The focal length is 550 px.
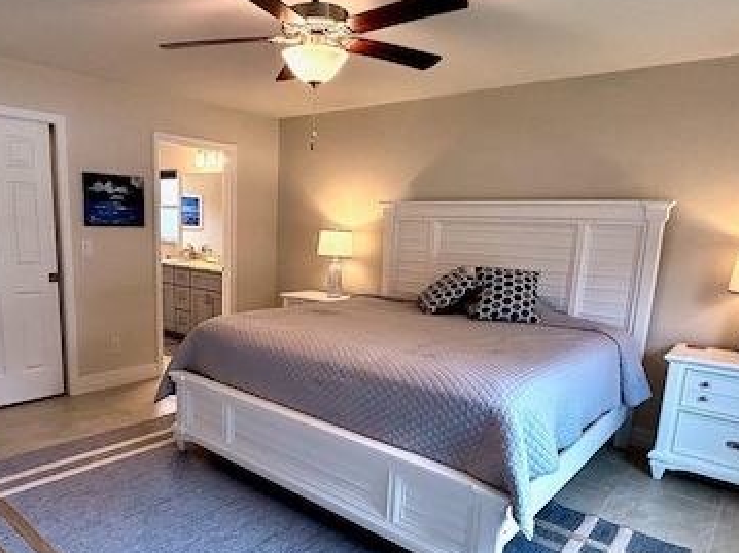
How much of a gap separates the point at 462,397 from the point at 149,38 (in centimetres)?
255

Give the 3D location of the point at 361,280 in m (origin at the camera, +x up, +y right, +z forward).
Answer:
(-0.06, -0.10, 4.91)

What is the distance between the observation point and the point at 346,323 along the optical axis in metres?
3.08

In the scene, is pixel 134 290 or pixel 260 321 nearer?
pixel 260 321

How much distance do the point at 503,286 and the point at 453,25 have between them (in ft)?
5.15

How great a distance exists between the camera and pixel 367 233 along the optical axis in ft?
15.9

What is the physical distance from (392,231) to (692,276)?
204 centimetres

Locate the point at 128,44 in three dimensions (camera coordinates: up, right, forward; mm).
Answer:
(1319, -1397, 3128)

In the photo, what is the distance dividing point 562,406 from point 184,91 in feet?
11.6

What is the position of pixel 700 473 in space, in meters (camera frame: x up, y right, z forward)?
(-1.07, 1.74, 3.06)

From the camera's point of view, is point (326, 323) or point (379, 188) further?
point (379, 188)

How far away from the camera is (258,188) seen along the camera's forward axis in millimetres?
5216

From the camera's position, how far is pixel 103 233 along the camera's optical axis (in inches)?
158

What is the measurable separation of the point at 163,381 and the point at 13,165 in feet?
6.18

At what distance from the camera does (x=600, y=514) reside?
2.71 metres

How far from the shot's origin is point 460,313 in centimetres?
377

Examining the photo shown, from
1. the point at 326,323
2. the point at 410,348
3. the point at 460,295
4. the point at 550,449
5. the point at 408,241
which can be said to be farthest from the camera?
the point at 408,241

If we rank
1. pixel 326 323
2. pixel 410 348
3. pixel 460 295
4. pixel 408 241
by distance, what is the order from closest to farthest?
pixel 410 348 < pixel 326 323 < pixel 460 295 < pixel 408 241

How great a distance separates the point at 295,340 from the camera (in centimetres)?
262

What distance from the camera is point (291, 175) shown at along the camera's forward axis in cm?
531

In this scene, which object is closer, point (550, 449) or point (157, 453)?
point (550, 449)

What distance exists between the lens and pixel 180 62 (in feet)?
11.4

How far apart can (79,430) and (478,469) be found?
2604 mm
